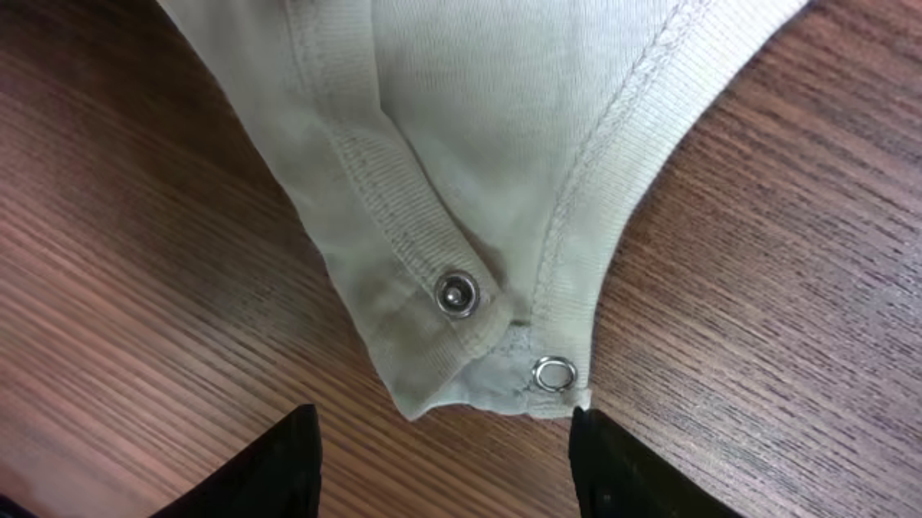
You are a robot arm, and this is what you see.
**How far forward, along the gripper's axis, is the white garment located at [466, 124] from the tips of the jaws?**
1.6 centimeters.

**Where does the white garment lie vertically with respect to the gripper's line of approach, according to the wrist camera?**
5.8 centimeters up.

**How far should you strafe to line up with the white garment?**
0.2 centimeters right.

